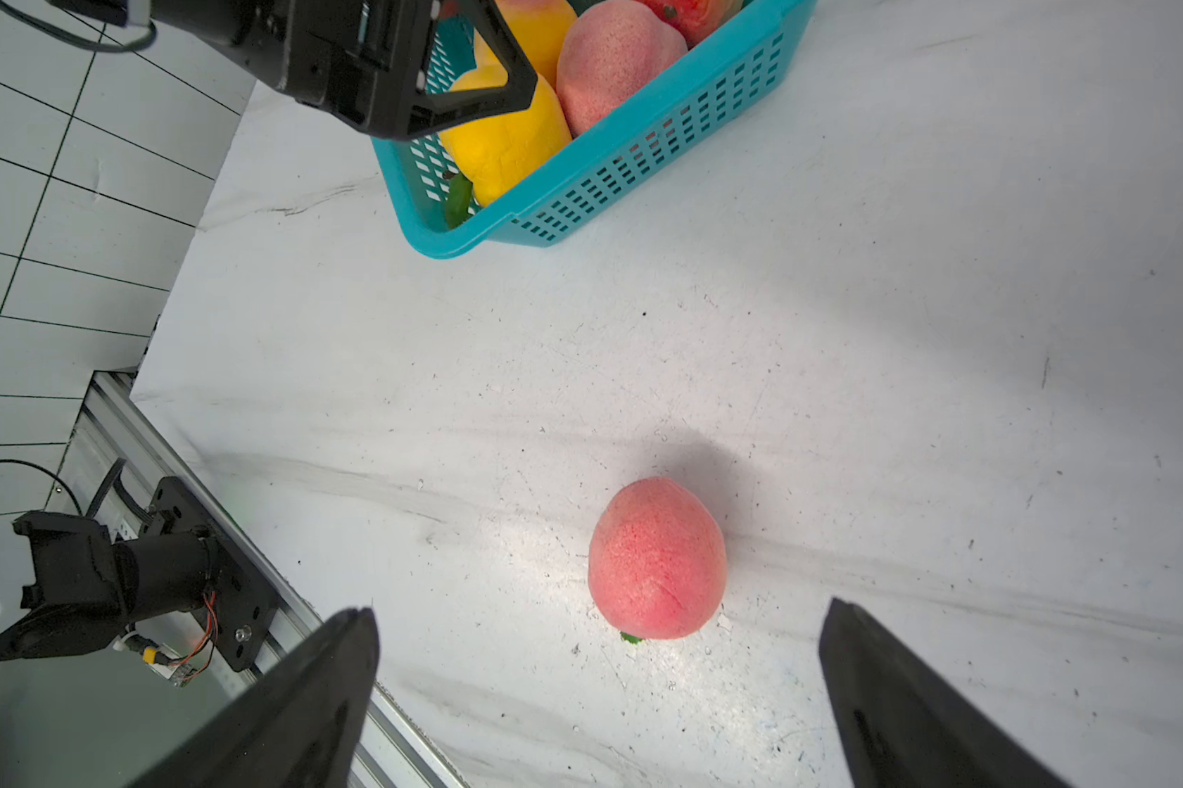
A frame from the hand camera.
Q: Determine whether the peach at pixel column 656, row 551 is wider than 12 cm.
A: no
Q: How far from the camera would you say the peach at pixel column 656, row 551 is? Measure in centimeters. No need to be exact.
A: 22
